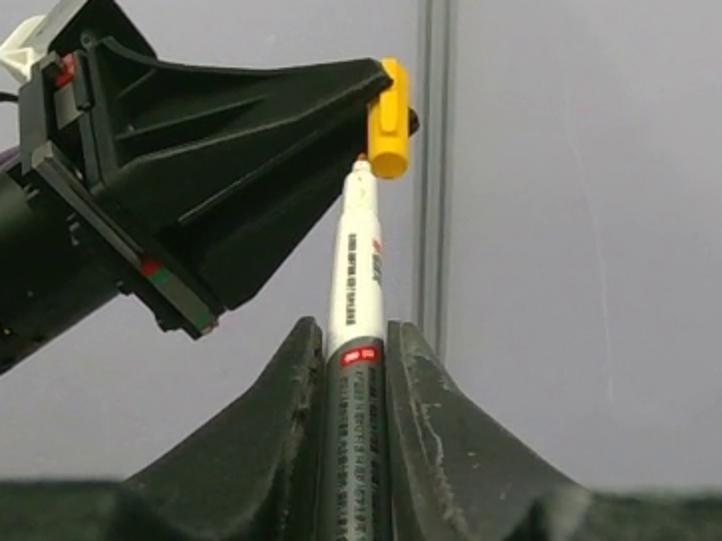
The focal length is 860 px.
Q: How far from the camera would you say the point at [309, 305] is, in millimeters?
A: ~887 millimeters
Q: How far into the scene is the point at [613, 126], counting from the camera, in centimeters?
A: ~81.4 centimeters
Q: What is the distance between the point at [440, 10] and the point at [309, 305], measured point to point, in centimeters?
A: ~35.6 centimeters
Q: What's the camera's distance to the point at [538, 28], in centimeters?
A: ~86.2 centimeters
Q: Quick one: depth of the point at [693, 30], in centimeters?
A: ~74.4 centimeters
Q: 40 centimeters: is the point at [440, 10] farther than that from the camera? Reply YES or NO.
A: YES
